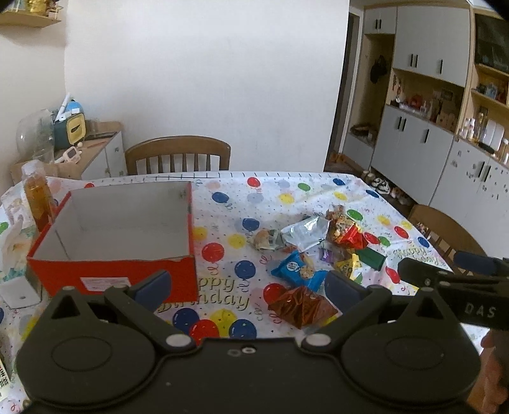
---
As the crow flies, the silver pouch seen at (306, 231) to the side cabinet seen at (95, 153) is 84.0cm.
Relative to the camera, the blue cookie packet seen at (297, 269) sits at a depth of 38.5cm.
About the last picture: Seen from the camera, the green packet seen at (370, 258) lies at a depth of 44.8cm.
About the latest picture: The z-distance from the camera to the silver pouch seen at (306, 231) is 46.4cm.
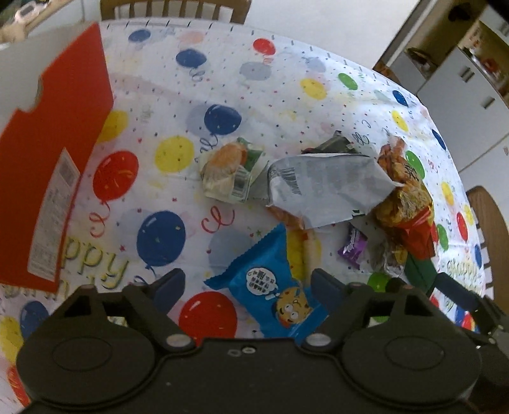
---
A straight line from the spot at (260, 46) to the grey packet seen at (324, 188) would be 28.4cm long.
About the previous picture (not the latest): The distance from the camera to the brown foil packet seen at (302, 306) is 30.9cm.
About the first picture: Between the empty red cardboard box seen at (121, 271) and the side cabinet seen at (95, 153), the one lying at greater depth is the side cabinet.
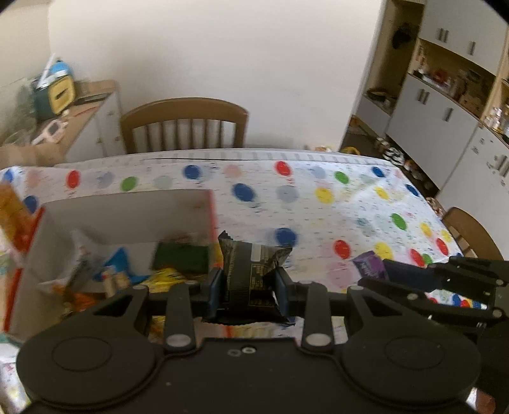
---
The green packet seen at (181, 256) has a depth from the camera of 34.4cm.
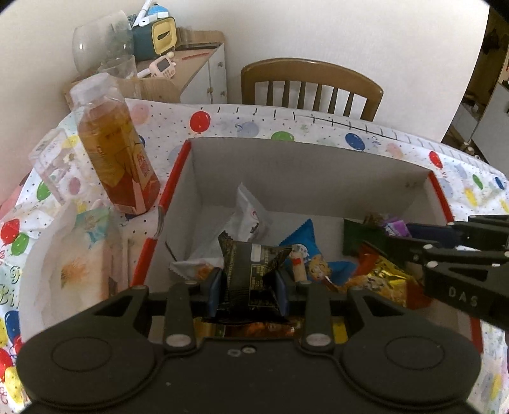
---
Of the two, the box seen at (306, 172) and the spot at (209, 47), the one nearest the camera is the box seen at (306, 172).
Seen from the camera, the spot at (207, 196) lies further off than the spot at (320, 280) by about 7.3cm.
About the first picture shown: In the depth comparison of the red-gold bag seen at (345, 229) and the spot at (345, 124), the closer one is the red-gold bag seen at (345, 229).
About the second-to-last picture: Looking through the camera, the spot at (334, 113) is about 121.0cm away.
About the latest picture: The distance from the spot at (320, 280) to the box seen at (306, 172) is 11.2cm.
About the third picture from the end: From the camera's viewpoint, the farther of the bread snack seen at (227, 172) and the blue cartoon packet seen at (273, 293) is the bread snack.
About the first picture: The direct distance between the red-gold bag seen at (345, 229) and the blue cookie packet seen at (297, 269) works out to 13.9cm.
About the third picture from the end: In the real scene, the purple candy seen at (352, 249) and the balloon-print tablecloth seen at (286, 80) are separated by 23.8cm, point to point.
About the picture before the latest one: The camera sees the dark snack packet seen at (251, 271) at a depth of 13.2cm.
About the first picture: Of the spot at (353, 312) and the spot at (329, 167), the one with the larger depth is the spot at (329, 167).
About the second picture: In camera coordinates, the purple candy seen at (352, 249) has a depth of 20.2cm.
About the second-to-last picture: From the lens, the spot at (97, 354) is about 4.7cm away.
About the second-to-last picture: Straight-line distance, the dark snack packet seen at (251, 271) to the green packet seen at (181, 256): 23.8cm.
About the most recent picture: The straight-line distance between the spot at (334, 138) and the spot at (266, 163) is 22.4cm.
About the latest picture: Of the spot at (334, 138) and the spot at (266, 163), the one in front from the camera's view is the spot at (266, 163).
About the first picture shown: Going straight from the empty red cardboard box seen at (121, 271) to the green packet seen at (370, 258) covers 45.9cm.
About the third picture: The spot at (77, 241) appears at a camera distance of 28.0cm.
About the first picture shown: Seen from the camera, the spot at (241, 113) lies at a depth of 123.0cm.
